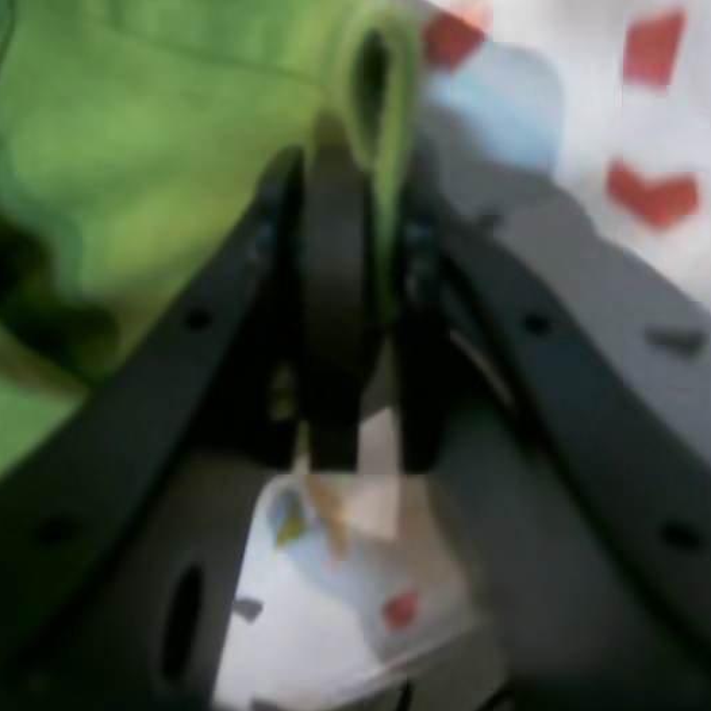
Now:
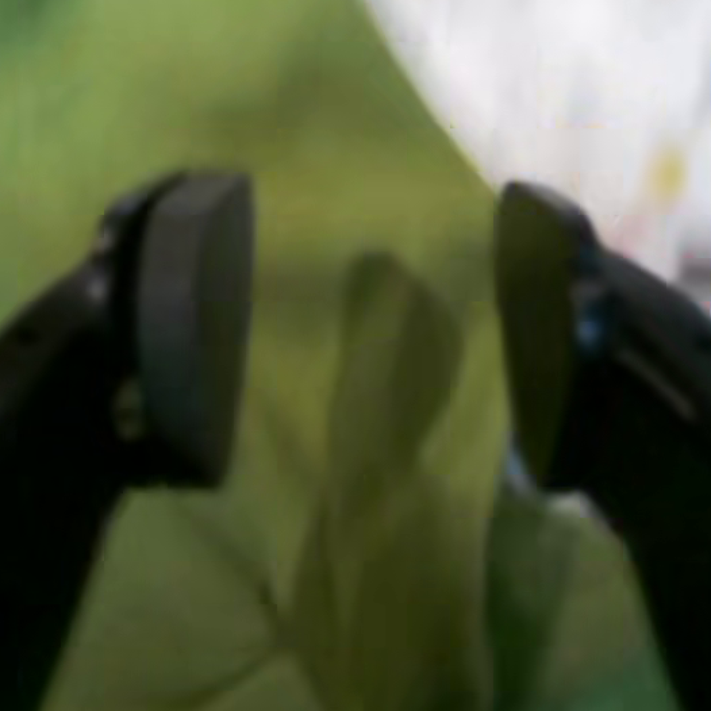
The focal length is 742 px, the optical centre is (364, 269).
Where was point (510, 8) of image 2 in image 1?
out of view
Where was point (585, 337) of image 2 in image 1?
on the gripper
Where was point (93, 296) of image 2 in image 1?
on the gripper
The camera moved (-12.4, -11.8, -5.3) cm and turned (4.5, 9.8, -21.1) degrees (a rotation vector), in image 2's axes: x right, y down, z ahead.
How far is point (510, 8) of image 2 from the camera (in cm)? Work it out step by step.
Match in image 1: out of view, so can't triangulate
Depth ≈ 17.6 cm
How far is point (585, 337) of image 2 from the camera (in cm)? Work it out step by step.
Match in image 1: it moves with the camera, so can't triangulate
Depth ≈ 8.3 cm
